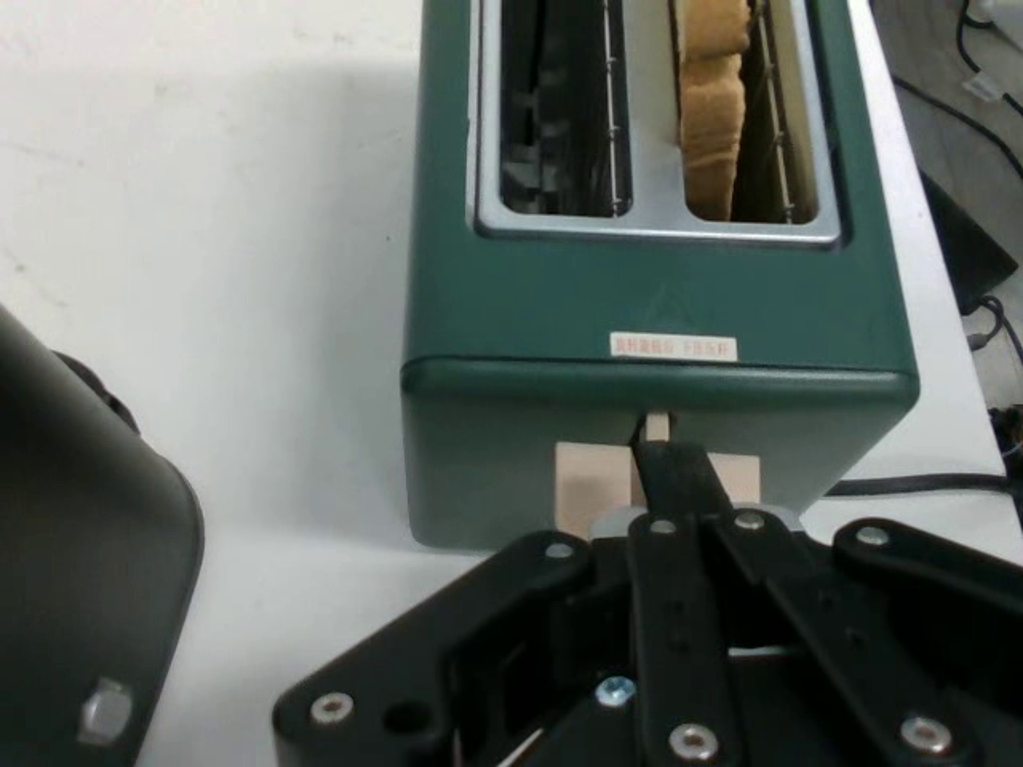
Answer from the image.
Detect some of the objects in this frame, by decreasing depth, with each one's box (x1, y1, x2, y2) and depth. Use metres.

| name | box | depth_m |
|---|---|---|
| bread slice | [679, 54, 745, 221] | 0.243 |
| green toaster | [401, 0, 919, 548] | 0.232 |

